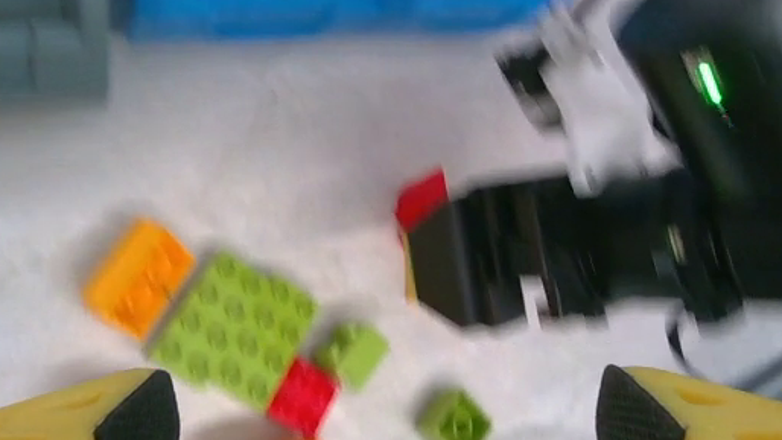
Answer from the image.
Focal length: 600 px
The green plate @ 232,325, as compared with the small green brick @ 454,424, is found further to the left in the image.
The vertical direction in the picture that takes the small green brick @ 454,424 to the green plate @ 232,325 is up.
